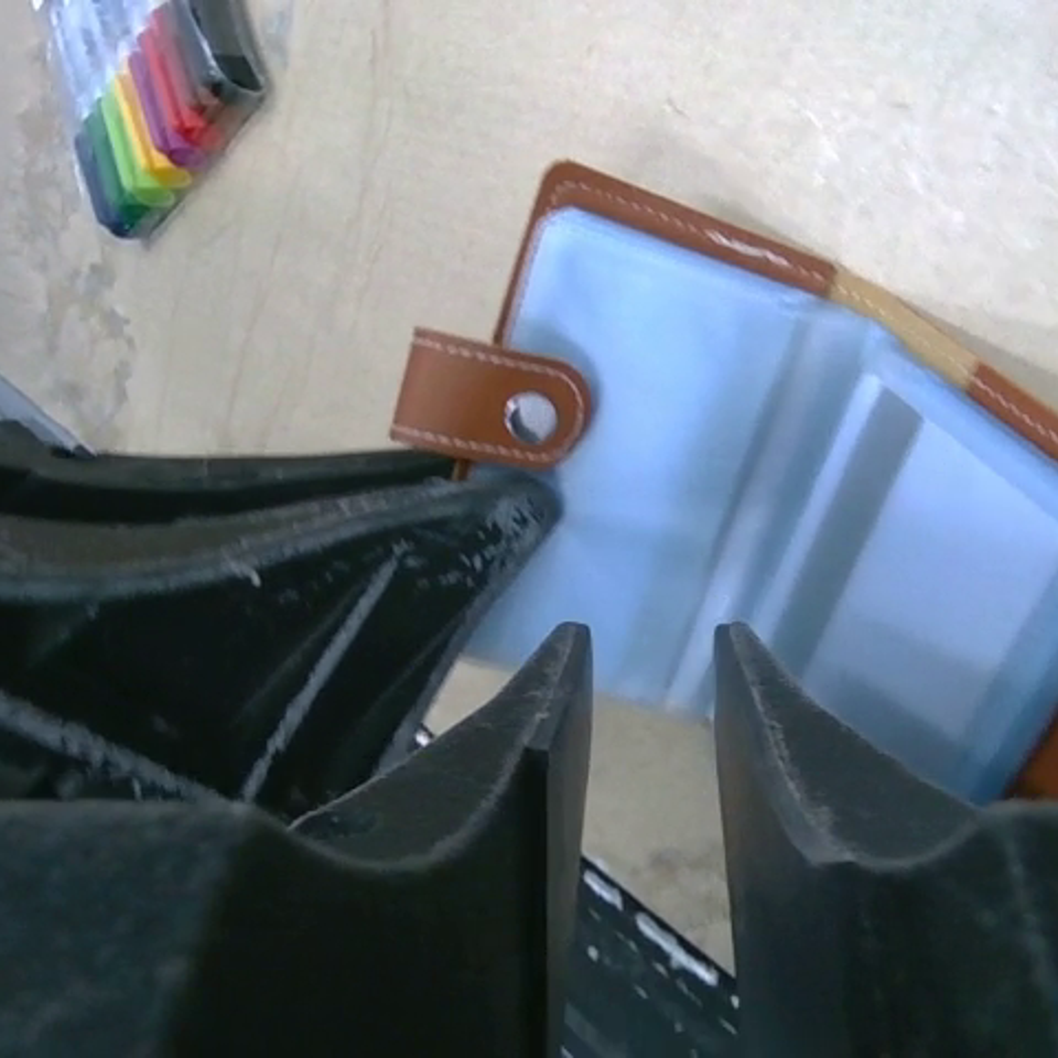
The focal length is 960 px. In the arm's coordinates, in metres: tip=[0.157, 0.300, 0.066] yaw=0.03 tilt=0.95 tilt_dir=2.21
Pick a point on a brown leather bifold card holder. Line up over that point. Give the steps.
Brown leather bifold card holder: at (827, 490)
Going straight down, the gripper lands at: (799, 593)
Gap right in the image ≈ 0.006 m
Gap up in the image ≈ 0.020 m
Image right, in the arm's axes = (cos(yaw), sin(yaw)) = (cos(0.03), sin(0.03)) = (1.000, 0.030)
Image up, in the arm's axes = (-sin(yaw), cos(yaw)) = (-0.030, 1.000)
Move = gap right · image right + gap up · image up = 0.006 · (1.000, 0.030) + 0.020 · (-0.030, 1.000) = (0.005, 0.020) m
New position = tip + move = (0.157, 0.300) + (0.005, 0.020) = (0.162, 0.320) m
Length of the move = √(0.005² + 0.020²) = 0.021 m
Lined up before the move (within 0.02 m)? 0.021 ≥ 0.02, so no
